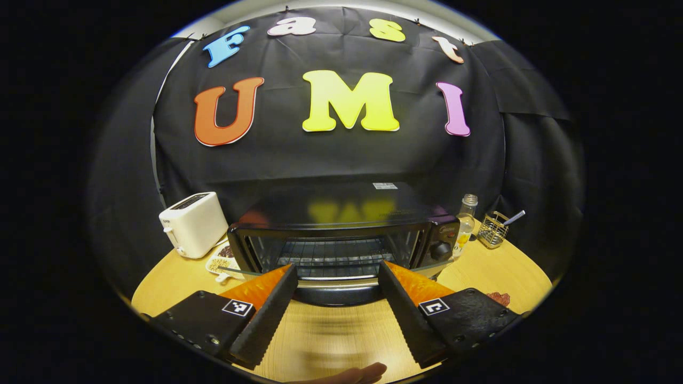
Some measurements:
Prompt: how far away is the electric oven at <341, 234> from the camera in this shot
Response: About 18.6 cm

Prompt: Check whether the distance from the camera to the surface at <348, 245> is below 50 cm.
Response: Yes

Prompt: For this image, determine the depth of the surface at <238, 237>.
Response: About 18.8 cm

Prompt: Verify: the surface at <332, 102> has smaller depth from the camera than the surface at <443, 254>.
Response: No

Prompt: What is the distance between the electric oven at <341, 234> and the surface at <238, 237>, measured point to point?
Response: About 13.5 cm

